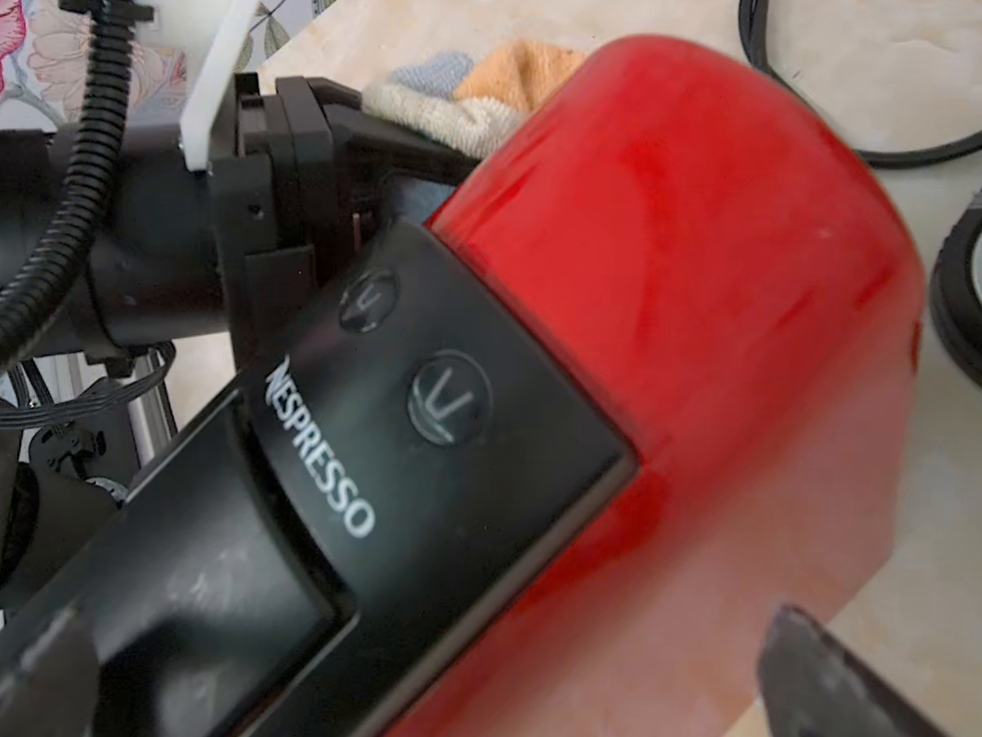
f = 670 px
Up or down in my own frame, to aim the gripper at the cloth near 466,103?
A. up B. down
A. up
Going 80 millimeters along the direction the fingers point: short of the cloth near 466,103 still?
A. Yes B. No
A. Yes
